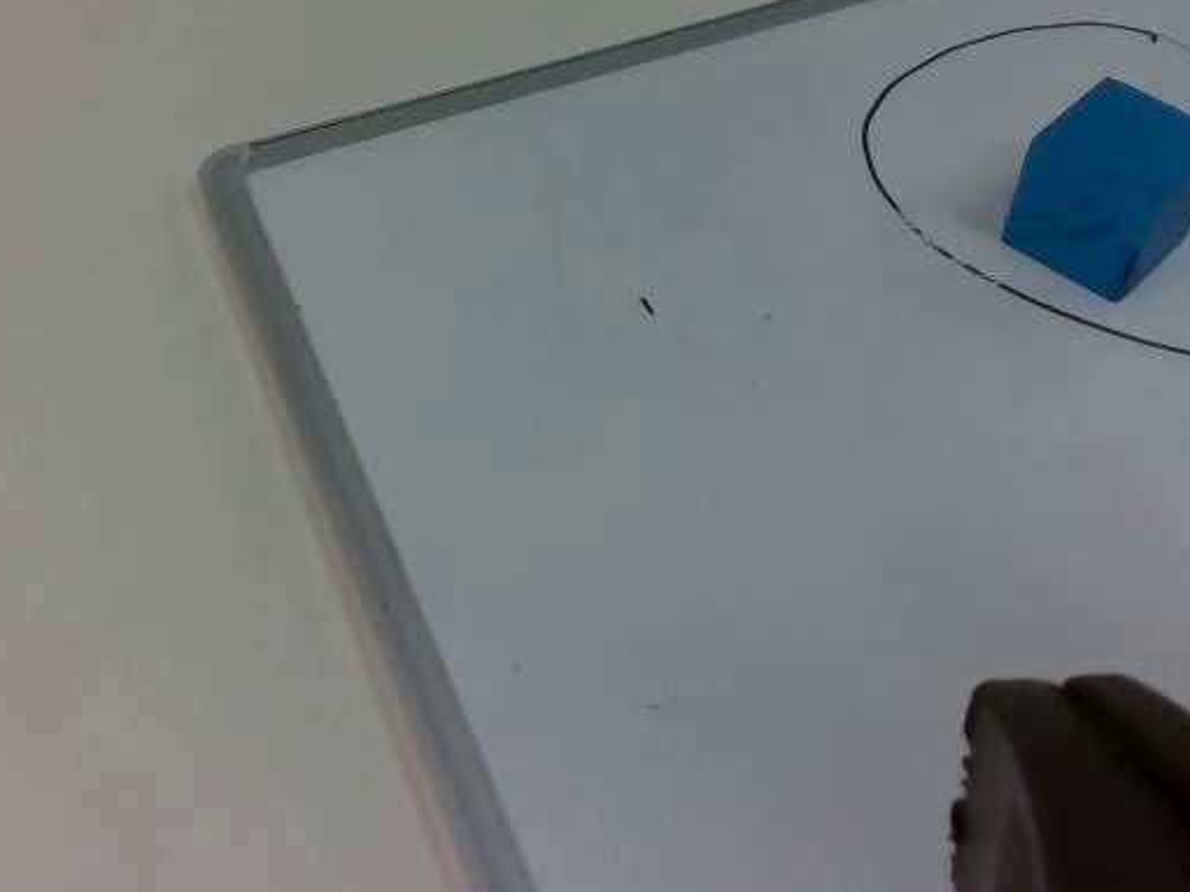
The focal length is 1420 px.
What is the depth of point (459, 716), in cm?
41.9
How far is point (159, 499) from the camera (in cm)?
47.5
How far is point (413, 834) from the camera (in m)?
0.396
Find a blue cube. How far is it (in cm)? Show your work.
Pixel: (1114, 180)
Opposite edges: (1064, 276), (1153, 99)
Span in pixels = √((1153 - 1064)² + (276 - 99)²) = 198 px
Actual span ≈ 6.8 cm
Distance = focal length × actual span / span in pixels = 1420 × 6.8 / 198 = 48.8 cm
